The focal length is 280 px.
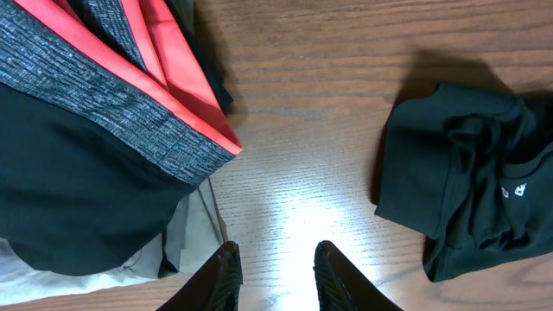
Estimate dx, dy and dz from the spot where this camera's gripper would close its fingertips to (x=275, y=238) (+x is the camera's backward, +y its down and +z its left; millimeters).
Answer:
(-208, 55, 2)

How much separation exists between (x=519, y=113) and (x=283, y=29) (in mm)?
208

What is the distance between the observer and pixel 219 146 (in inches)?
8.07

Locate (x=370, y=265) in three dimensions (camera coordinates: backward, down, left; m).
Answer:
(-0.316, 0.124, -0.104)

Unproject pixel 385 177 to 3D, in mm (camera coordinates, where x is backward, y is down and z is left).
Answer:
(-264, 20, -101)

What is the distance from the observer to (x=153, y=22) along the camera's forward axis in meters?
0.167

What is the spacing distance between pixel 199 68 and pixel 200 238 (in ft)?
0.526

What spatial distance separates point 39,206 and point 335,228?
0.827 ft

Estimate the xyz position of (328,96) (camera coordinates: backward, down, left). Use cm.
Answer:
(-26.9, -5.7, -4.8)

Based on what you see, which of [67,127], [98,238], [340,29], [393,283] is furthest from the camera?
[393,283]

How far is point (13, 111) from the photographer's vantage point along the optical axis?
144mm

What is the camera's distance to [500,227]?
0.262 meters

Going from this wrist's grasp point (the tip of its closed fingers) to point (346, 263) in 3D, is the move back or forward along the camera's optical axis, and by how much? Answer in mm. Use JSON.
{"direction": "back", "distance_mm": 17}

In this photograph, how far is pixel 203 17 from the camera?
24.8 centimetres

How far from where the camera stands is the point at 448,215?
0.277 meters

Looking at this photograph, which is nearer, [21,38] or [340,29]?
[21,38]

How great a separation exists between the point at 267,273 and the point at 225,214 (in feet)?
0.277

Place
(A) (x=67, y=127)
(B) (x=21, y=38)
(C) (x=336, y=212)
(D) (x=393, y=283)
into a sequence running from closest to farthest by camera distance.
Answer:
1. (B) (x=21, y=38)
2. (A) (x=67, y=127)
3. (C) (x=336, y=212)
4. (D) (x=393, y=283)

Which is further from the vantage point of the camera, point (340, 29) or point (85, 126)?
point (340, 29)

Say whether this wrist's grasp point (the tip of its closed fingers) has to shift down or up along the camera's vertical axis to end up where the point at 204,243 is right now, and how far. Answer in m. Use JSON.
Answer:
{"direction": "down", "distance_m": 0.051}

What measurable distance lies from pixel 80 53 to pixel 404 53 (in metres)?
0.254

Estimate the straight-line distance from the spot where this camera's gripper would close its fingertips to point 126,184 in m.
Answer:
0.135

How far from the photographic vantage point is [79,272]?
0.213 metres

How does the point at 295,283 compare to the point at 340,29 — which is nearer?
the point at 340,29

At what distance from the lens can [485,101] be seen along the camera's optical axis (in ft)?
0.741

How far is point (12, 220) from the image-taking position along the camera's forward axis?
172 mm

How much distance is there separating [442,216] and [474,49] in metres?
0.161
